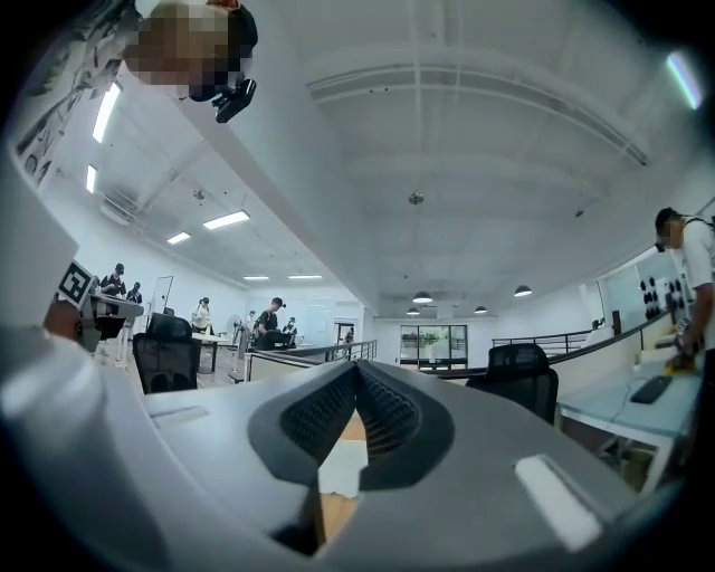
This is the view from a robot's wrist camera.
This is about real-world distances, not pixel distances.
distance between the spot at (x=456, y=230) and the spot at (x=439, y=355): 463 centimeters
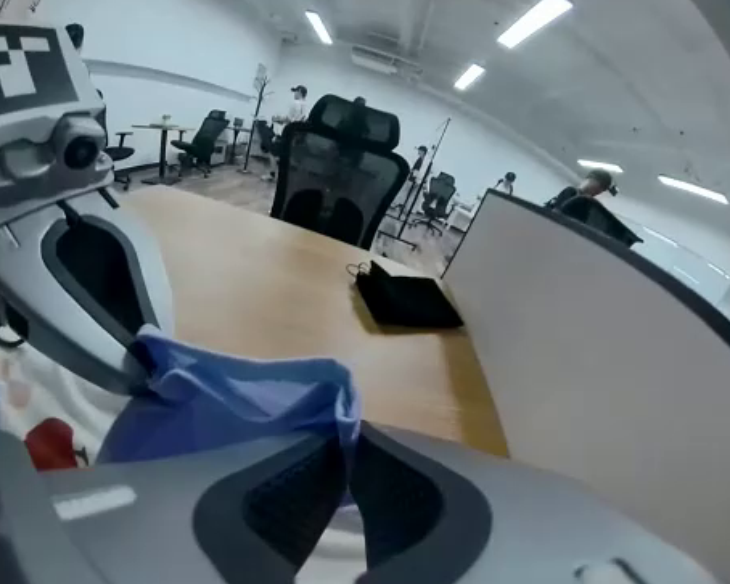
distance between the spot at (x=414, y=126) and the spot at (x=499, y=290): 521 centimeters
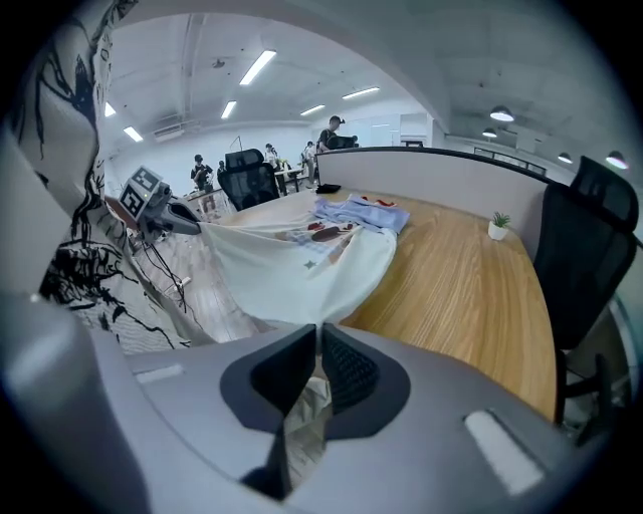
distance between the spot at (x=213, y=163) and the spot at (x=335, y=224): 562 centimeters
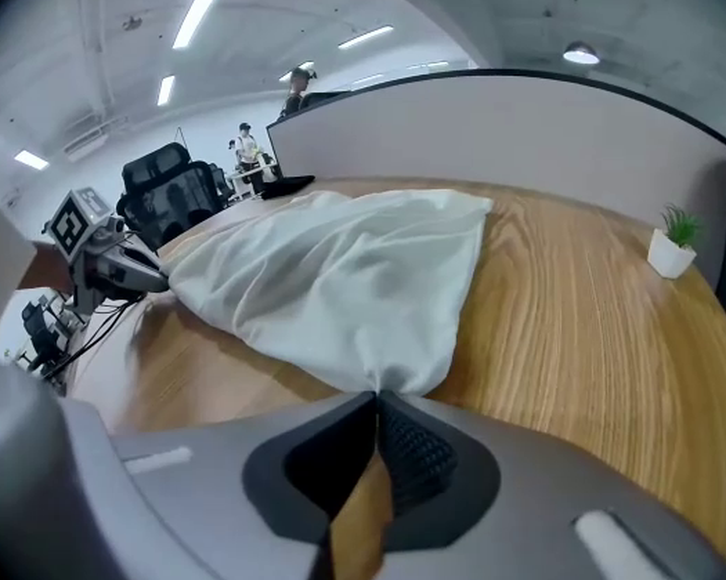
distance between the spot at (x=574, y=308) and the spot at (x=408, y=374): 15 centimeters
